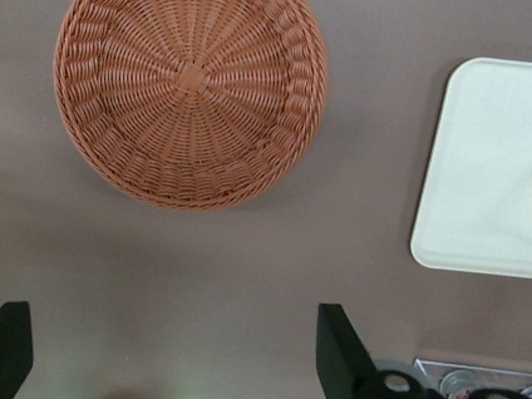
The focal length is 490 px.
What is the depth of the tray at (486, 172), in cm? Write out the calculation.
Physical span ≈ 26.9 cm
Edge pixels: (510, 275), (531, 63)
Apparent span = √((531 - 510)² + (275 - 63)²) = 213 px
Distance from the camera = focal length × physical span / apparent span = 490 × 26.9 / 213 = 61.9 cm
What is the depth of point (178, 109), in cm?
56.9
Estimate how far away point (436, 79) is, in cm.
55.9
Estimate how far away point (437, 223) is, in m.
0.607
